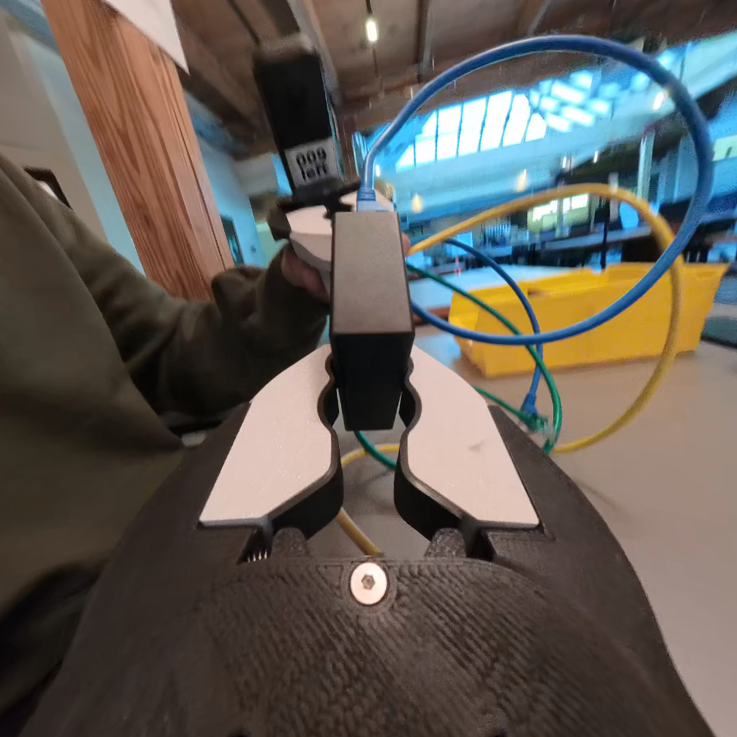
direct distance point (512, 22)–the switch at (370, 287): 604 centimetres
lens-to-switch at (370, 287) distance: 10 centimetres
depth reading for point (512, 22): 389 centimetres
